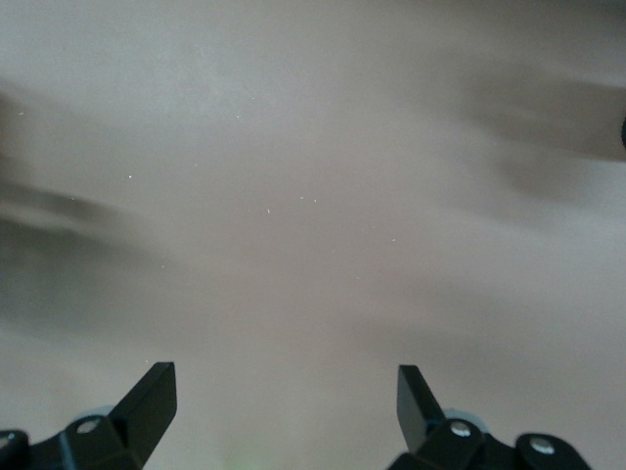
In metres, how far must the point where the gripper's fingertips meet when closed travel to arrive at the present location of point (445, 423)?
0.07

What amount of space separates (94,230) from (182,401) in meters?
0.32

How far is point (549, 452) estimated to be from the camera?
92 mm

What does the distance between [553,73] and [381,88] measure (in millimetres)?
231

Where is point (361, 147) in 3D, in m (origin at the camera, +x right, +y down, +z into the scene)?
(0.066, -0.128, 0.544)

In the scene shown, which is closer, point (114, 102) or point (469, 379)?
point (114, 102)

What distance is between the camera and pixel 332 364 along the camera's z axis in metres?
0.61

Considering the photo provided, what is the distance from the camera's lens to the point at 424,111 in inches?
20.83

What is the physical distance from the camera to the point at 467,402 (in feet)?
2.00

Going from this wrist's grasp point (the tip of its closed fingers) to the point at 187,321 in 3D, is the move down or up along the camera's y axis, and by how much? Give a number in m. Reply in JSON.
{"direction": "down", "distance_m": 0.079}

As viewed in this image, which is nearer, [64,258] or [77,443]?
[77,443]

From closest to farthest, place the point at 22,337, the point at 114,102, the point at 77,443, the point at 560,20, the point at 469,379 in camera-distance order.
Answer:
the point at 77,443 → the point at 560,20 → the point at 114,102 → the point at 469,379 → the point at 22,337

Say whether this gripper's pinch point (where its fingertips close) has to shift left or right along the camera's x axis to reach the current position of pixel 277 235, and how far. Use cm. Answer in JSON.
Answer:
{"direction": "left", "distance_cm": 4.7}

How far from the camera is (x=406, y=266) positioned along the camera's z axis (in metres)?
0.57

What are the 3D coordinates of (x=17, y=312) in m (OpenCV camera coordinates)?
(-0.504, 0.129, 0.633)

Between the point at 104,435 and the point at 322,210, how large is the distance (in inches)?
18.71

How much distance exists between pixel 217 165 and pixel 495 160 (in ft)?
1.32

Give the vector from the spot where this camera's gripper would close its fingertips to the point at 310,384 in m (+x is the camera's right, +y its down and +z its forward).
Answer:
(0.003, 0.184, 0.458)

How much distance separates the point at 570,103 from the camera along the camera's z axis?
20.22 inches

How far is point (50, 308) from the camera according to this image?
0.63m

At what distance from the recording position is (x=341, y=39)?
0.52 m

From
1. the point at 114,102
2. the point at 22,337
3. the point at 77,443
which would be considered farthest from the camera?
the point at 22,337

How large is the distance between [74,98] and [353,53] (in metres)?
0.41

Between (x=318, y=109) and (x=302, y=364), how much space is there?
15.68 inches

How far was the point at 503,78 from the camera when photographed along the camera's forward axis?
0.51m

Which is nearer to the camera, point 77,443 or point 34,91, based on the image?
point 77,443

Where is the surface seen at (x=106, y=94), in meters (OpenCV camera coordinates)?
(-0.309, -0.209, 0.553)
